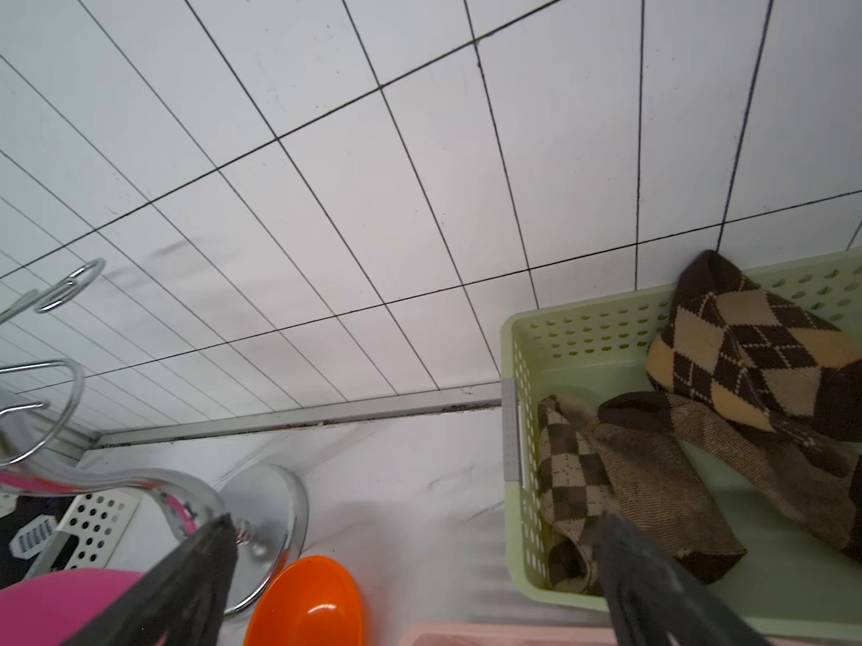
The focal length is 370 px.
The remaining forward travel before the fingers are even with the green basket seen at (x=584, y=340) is 24.6 cm.
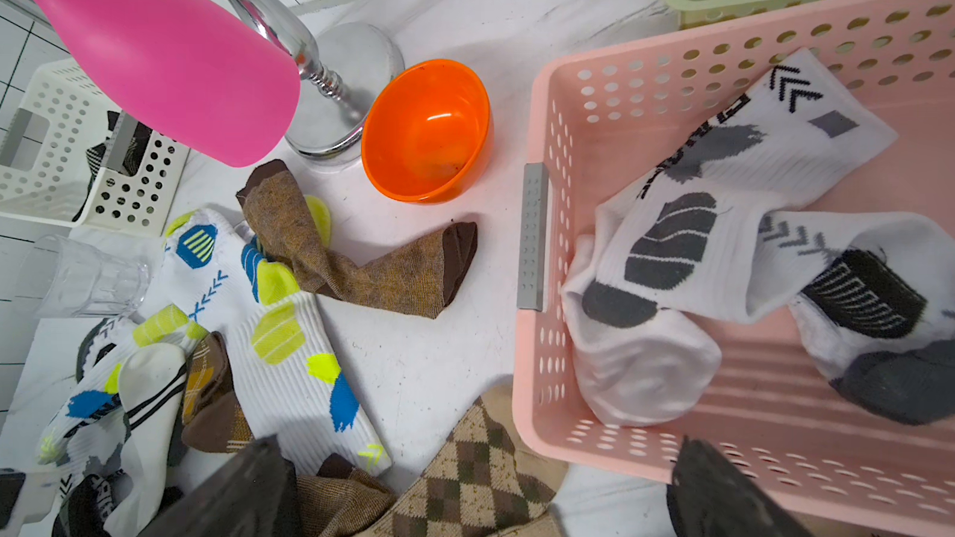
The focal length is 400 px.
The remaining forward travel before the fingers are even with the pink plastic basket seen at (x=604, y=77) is 20.6 cm.
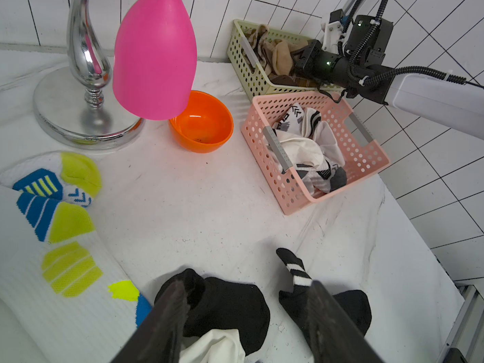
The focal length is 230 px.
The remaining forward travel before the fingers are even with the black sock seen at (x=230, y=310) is 12.0 cm.
